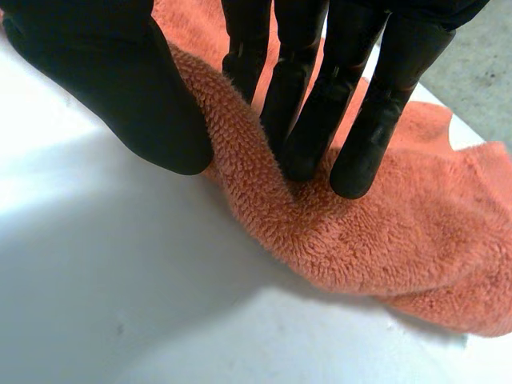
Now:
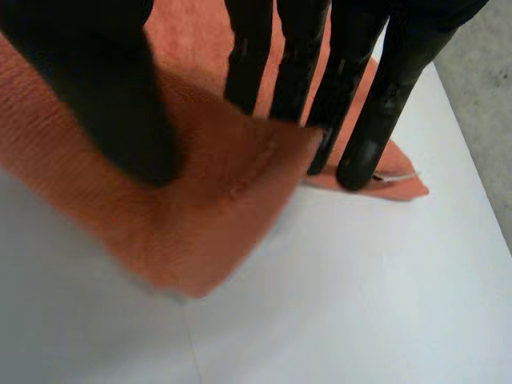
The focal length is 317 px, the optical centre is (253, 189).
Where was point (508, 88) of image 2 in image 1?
[500, 83]
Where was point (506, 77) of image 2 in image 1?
[493, 76]
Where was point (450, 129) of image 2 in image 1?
[467, 133]
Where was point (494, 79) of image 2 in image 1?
[483, 81]
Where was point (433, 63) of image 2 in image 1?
[421, 85]
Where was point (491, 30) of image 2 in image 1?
[461, 44]
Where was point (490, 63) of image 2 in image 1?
[474, 69]
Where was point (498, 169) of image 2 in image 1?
out of view
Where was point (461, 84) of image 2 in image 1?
[455, 94]
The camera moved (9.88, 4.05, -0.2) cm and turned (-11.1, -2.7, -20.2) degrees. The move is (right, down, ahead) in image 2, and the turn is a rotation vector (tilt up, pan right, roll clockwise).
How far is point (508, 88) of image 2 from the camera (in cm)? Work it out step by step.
In image 1: (500, 83)
Lens distortion: small
Corrected for the turn = (500, 83) rotated by (11.1, 2.7, 20.2) degrees = (576, 113)
Shift in x = 576 - 508 = 68 px
Pixels from centre = 576 - 253 = 323 px
Depth = (focal length * move right - pixels from centre * move ahead) / shift = (317 * 9.88 - 323 * (-0.2)) / 68 = (3131.96 - (-64.6)) / 68 = 3196.56 / 68 = 47.0 cm
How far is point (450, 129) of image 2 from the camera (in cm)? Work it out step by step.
In image 1: (467, 133)
Lens distortion: small
Corrected for the turn = (467, 133) rotated by (11.1, 2.7, 20.2) degrees = (514, 152)
Shift in x = 514 - 450 = 64 px
Pixels from centre = 514 - 253 = 261 px
Depth = (focal length * move right - pixels from centre * move ahead) / shift = (317 * 9.88 - 261 * (-0.2)) / 64 = (3131.96 - (-52.2)) / 64 = 3184.16 / 64 = 49.8 cm
